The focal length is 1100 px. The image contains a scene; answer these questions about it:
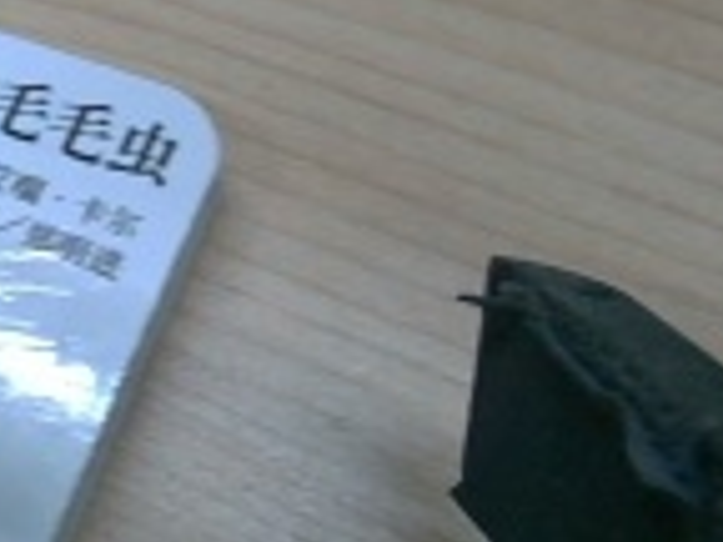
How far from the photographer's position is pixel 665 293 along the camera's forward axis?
0.140 m

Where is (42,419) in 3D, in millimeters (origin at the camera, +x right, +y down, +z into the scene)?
(-34, 16, 113)

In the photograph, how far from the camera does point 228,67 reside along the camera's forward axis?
0.147m

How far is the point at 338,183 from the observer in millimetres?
141

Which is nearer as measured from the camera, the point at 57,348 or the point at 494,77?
the point at 57,348

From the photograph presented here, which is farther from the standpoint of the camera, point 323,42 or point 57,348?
point 323,42

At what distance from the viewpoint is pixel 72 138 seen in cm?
12.7

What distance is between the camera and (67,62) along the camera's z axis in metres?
0.131

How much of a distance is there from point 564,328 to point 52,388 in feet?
0.179

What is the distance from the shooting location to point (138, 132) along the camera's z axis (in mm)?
128

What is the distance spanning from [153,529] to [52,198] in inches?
1.56

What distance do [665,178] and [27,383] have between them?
8.2 cm

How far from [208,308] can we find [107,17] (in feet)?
0.150

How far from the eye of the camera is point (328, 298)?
0.135 m

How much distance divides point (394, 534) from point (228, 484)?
19 millimetres

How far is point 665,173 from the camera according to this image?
14.6cm

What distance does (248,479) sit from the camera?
0.409 feet

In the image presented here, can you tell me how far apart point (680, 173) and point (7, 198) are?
82 mm

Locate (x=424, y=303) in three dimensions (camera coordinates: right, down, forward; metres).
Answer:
(0.007, 0.004, 0.136)

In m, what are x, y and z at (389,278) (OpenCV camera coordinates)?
(0.003, 0.001, 0.137)
